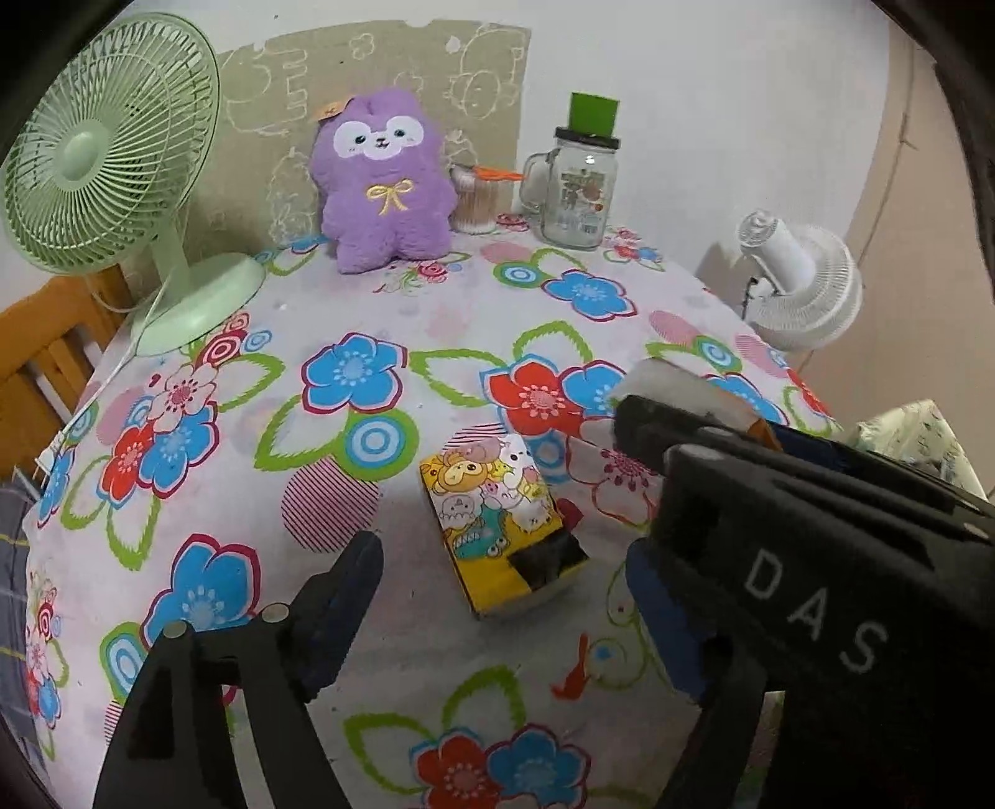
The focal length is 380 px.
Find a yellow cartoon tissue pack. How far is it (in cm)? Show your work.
Location: (501, 529)
Endpoints: (444, 542), (548, 489)
Span in the image = √((548 − 444)² + (542 − 489)²) = 117 px
Actual span ≈ 5.0 cm
Distance = focal length × actual span / span in the image = 380 × 5.0 / 117 = 16.2 cm
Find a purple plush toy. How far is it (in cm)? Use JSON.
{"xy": [386, 181], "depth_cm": 28.3}
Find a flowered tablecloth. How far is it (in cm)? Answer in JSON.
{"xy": [349, 380], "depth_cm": 23.3}
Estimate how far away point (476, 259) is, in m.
0.353
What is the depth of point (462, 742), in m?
0.114
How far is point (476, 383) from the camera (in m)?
0.238
